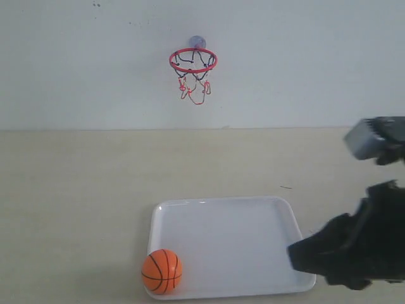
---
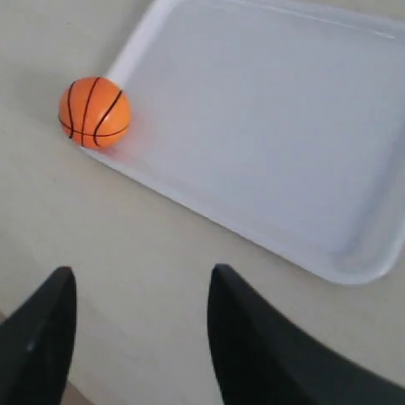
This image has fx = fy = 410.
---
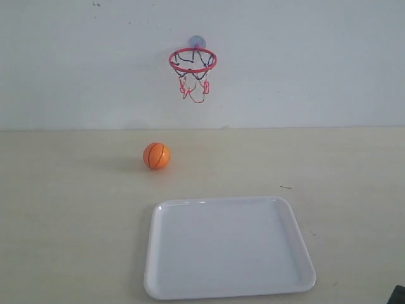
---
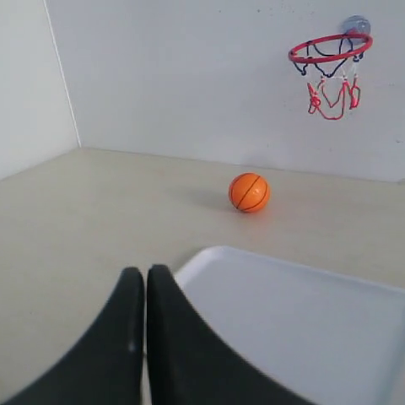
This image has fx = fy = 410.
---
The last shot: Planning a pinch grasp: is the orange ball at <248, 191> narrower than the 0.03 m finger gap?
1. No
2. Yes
1. No
